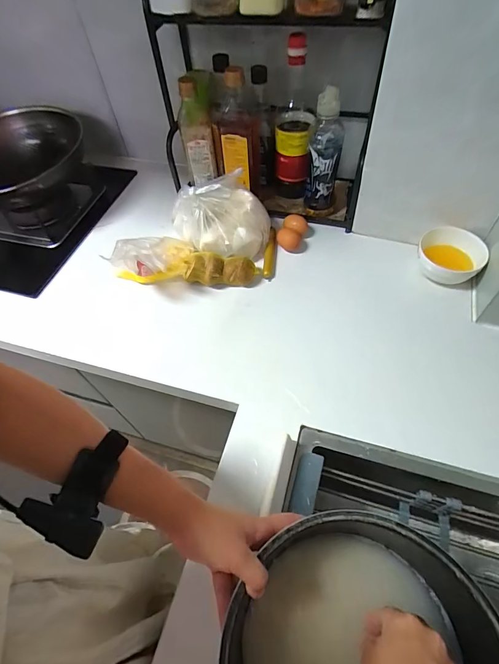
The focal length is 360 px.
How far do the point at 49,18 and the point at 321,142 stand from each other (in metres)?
0.725

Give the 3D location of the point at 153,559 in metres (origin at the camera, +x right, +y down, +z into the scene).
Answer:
(-0.146, 0.348, 0.545)

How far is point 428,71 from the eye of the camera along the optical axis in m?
0.472

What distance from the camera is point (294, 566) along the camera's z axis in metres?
0.396

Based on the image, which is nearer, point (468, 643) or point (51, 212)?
point (468, 643)

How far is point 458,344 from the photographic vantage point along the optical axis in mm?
626

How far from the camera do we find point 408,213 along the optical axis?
0.692 m

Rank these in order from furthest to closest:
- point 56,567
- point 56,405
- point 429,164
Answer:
point 429,164 → point 56,567 → point 56,405

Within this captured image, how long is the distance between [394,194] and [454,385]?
0.364 m

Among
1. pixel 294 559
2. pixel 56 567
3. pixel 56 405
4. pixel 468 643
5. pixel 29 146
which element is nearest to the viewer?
pixel 56 405

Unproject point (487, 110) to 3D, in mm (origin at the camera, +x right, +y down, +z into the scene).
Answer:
(334, -312, 503)

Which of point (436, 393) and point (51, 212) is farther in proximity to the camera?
point (51, 212)

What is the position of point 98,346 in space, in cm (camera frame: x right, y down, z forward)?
(-31.8, 3.0, 75.2)

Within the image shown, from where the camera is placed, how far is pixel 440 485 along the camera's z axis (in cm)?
48.5

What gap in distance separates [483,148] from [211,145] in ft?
1.649

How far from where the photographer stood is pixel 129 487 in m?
0.318

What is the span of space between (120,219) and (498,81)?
2.425 feet

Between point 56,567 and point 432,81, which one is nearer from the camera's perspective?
point 56,567

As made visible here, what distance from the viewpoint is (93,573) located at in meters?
0.388

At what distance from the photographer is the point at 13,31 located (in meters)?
0.949

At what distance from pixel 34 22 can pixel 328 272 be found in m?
0.955

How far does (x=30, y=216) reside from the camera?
0.819 meters

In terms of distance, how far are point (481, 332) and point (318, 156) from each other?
1.419ft
